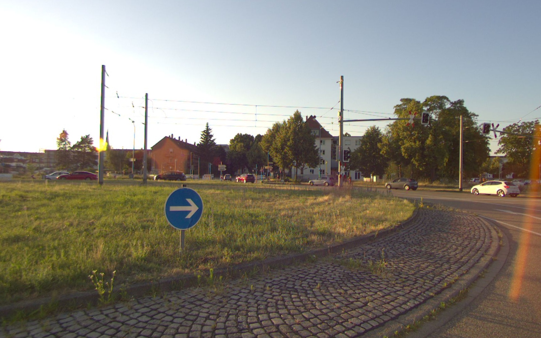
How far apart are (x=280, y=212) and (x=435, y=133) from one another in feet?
137

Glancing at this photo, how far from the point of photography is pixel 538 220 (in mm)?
11494

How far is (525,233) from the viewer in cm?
869

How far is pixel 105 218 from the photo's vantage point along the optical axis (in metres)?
6.58

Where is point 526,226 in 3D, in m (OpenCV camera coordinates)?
(7.47, 1.62, 9.84)

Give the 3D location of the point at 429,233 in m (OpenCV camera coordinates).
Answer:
(3.64, 1.42, 7.71)

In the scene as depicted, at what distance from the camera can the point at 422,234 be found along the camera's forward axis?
750 cm

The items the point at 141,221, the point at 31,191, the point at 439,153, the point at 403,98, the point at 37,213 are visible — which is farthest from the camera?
the point at 403,98

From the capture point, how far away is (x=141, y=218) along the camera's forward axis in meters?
7.28

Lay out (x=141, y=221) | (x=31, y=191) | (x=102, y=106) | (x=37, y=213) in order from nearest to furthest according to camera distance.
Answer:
(x=141, y=221)
(x=37, y=213)
(x=31, y=191)
(x=102, y=106)

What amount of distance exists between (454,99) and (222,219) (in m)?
53.9

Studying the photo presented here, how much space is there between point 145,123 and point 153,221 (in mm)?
28344

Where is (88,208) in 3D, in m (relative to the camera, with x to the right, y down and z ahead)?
(-4.79, 1.01, 8.66)

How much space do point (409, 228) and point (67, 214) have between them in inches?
321

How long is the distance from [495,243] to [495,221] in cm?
454

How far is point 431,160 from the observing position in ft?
178

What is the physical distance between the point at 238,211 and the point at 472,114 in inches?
2463

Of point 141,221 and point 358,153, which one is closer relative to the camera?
point 141,221

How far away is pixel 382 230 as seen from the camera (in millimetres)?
7456

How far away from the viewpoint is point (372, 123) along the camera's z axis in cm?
6073

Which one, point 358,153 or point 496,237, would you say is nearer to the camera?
point 496,237

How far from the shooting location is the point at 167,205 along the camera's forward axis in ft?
15.4

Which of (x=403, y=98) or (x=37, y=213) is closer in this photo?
(x=37, y=213)
